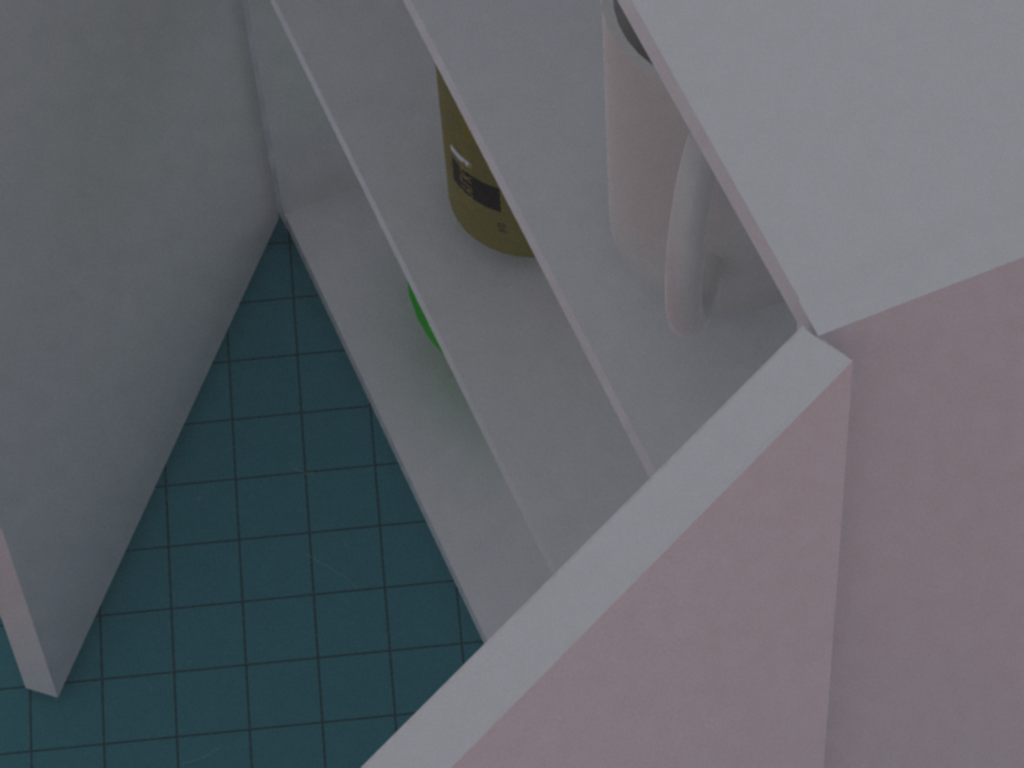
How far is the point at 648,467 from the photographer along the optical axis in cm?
99.7

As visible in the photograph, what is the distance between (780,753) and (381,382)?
23.65 inches

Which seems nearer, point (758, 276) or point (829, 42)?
point (829, 42)

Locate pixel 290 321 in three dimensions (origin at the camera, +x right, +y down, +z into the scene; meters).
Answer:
(-0.094, -0.027, 1.513)

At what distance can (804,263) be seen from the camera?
783 millimetres

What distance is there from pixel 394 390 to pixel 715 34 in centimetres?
67.5

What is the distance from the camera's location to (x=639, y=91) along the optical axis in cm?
94.5

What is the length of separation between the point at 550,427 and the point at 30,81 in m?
0.214

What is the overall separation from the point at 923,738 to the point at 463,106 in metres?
0.238

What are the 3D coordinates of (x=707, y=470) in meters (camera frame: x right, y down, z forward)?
(0.042, 0.018, 0.756)

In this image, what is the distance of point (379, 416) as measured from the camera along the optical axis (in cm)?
147.8

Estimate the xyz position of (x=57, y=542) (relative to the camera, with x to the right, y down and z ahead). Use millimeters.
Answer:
(-175, 61, 1369)

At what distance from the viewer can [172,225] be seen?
1.401 m

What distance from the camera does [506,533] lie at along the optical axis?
1442 mm

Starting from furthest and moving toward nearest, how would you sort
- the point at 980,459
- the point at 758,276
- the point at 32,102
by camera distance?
the point at 32,102 → the point at 758,276 → the point at 980,459

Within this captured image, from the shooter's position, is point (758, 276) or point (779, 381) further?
point (758, 276)

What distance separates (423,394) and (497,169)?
0.437 m

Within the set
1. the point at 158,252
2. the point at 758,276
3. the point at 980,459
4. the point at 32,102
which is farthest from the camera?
the point at 158,252

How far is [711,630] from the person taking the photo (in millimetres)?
802

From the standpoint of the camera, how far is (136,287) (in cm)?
137.9

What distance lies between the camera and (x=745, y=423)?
0.762 meters

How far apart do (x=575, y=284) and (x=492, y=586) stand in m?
0.422
